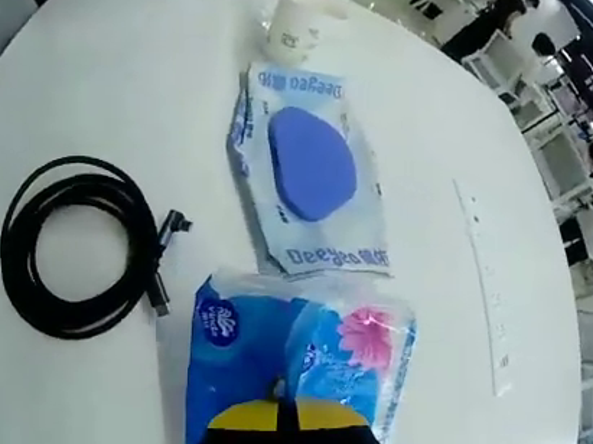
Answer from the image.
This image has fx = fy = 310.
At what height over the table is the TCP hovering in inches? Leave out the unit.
2.8
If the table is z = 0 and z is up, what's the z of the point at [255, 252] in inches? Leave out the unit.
0.0
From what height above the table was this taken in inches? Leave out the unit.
7.6
